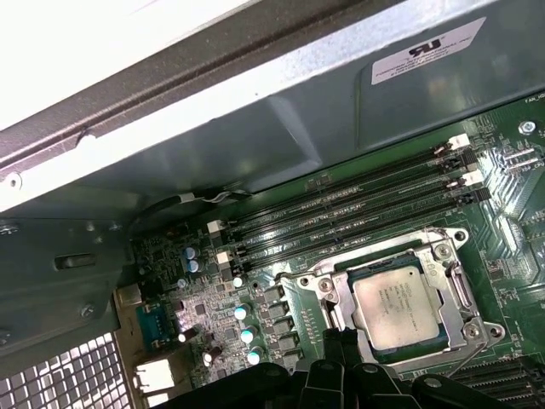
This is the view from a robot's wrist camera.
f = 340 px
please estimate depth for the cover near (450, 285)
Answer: 18.5 cm
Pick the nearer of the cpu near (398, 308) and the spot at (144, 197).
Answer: The spot at (144, 197)
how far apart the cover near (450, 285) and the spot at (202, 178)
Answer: 14.6 cm
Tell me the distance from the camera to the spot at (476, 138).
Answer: 19.0 cm
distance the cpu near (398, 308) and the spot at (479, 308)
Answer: 4.4 cm
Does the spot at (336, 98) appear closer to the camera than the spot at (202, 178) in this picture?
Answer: Yes
